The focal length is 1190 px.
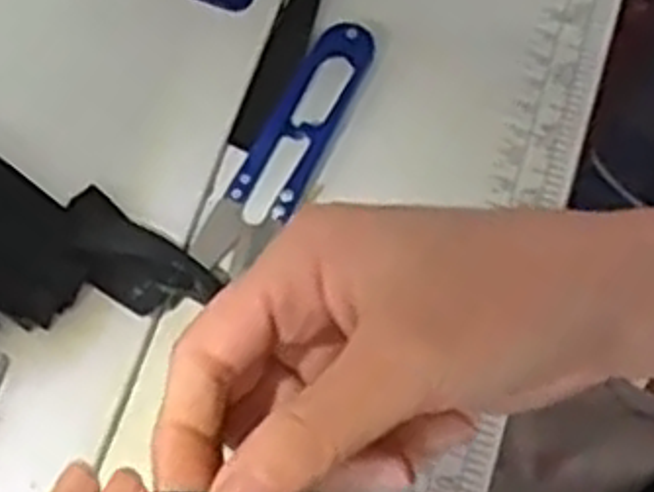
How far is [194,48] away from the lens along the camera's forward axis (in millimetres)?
434

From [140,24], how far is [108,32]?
1.2 cm

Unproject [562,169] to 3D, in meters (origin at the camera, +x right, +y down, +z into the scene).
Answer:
(0.081, -0.026, 0.418)

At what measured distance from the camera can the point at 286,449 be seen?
0.270 m

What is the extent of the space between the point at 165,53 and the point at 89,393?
129mm

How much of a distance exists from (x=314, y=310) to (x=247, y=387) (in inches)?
1.21

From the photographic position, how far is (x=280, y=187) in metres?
0.407

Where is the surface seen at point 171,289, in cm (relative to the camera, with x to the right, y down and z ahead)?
(-5.1, 1.4, 38.7)

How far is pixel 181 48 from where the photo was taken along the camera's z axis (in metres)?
0.434

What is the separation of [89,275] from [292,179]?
77mm

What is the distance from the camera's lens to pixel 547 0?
1.465ft

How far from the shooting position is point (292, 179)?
408mm

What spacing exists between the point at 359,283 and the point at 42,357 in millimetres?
146

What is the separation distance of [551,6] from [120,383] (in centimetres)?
20.8

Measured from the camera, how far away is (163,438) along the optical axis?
275mm

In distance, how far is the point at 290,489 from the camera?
271 mm

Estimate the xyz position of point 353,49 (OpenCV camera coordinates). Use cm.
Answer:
(0.9, -7.0, 42.8)

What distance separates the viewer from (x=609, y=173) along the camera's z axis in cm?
104.4
